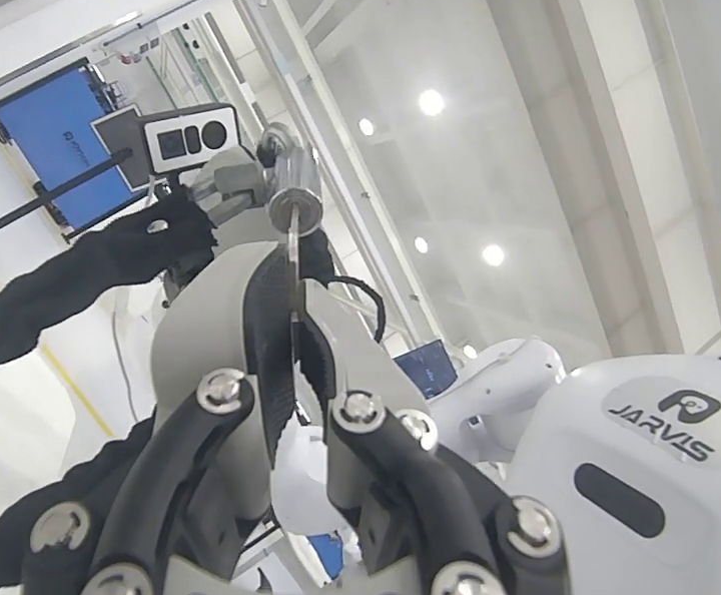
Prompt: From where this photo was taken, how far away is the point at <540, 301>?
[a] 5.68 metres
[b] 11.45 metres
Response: [a] 5.68 metres

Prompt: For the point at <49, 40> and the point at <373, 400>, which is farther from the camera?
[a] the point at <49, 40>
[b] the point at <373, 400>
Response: [a] the point at <49, 40>

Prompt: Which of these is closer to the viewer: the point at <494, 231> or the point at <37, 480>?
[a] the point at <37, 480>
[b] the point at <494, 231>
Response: [a] the point at <37, 480>

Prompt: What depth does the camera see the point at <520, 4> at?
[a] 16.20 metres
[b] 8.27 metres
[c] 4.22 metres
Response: [c] 4.22 metres

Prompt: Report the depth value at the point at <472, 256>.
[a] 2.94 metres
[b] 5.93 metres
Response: [b] 5.93 metres

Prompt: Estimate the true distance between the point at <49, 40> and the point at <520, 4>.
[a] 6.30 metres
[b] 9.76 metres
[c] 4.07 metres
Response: [c] 4.07 metres

